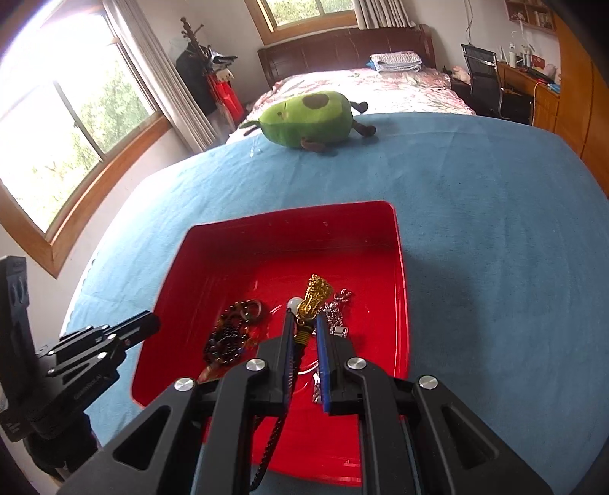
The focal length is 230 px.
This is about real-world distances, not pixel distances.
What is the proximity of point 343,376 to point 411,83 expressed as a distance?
2.157m

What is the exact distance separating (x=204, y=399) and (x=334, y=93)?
49.0 centimetres

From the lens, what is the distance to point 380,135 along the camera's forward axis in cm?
38.9

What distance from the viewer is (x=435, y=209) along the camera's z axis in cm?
26.1

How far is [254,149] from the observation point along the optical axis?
19.94 inches

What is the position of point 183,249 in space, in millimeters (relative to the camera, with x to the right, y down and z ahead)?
(-153, -14, 270)

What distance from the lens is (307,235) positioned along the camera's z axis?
0.863ft

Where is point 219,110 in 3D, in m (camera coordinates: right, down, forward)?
(-0.826, -1.465, 1.854)

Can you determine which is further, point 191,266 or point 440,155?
point 440,155

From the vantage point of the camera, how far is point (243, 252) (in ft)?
1.007

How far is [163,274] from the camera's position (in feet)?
1.160

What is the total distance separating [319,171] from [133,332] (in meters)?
0.345

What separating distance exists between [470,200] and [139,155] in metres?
1.910

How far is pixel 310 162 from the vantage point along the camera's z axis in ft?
1.299

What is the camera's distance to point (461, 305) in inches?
7.50

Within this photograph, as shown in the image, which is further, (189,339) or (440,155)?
(440,155)

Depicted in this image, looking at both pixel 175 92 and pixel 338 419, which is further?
pixel 175 92
